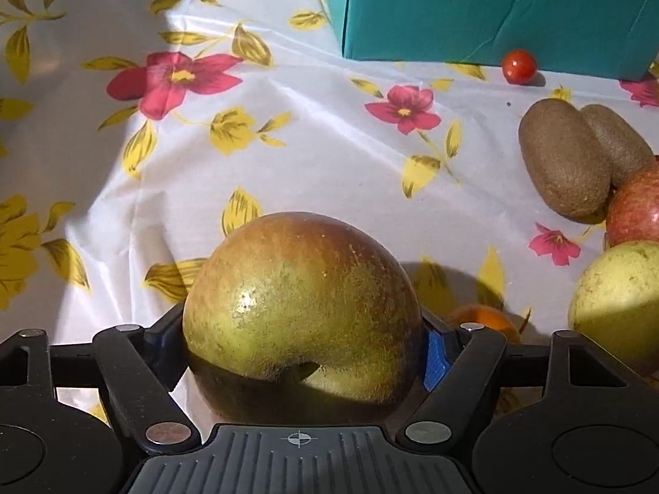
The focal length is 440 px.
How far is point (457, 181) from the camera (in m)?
0.221
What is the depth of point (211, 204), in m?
0.211
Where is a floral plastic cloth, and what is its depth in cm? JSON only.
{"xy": [85, 63], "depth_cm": 26.8}
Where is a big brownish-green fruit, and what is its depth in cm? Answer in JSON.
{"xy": [301, 319], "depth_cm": 9.8}
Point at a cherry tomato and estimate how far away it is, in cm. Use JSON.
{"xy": [520, 69], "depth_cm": 26.2}
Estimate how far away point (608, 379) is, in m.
0.069
